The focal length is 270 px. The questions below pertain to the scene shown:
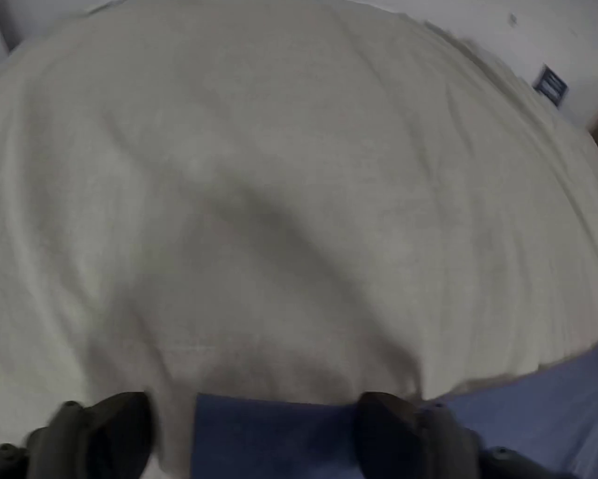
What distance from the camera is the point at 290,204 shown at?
12.0 centimetres

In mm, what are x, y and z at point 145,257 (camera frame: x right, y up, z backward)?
(-63, -6, -97)

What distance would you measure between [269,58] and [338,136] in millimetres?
112

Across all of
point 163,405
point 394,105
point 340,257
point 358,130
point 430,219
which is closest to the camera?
point 163,405

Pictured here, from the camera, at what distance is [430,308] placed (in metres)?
0.108

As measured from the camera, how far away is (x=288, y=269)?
0.105 meters

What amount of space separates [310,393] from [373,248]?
6.6 centimetres

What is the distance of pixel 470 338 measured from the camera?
105mm

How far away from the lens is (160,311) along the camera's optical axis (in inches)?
3.47

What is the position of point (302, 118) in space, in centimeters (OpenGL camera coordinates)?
(0.4, 7.4, -15.4)

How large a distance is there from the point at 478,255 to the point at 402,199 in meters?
0.054

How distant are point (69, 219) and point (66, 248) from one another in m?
0.017

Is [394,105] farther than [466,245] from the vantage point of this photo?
Yes

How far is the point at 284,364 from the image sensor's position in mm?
88

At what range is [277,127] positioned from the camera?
0.146 m

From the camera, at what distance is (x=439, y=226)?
13.2cm

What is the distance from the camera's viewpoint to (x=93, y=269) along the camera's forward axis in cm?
9.0

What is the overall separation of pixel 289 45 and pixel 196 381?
27.5 centimetres

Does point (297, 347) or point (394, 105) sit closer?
point (297, 347)

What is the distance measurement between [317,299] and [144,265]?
0.071 m

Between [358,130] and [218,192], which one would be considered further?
[358,130]

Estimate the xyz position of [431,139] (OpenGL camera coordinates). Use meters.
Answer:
(0.096, 0.072, -0.171)

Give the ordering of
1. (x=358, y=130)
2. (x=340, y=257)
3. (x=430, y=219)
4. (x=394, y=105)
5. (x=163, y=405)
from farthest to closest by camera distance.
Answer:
(x=394, y=105) → (x=358, y=130) → (x=430, y=219) → (x=340, y=257) → (x=163, y=405)
